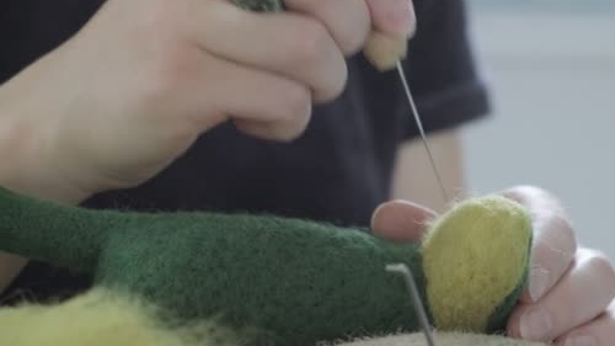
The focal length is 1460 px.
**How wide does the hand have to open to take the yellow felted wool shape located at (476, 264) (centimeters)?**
I'd estimate 3.1 centimeters.

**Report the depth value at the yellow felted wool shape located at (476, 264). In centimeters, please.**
It's roughly 40.8 centimeters from the lens.

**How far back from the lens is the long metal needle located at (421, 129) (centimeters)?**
49.0 centimeters from the camera.

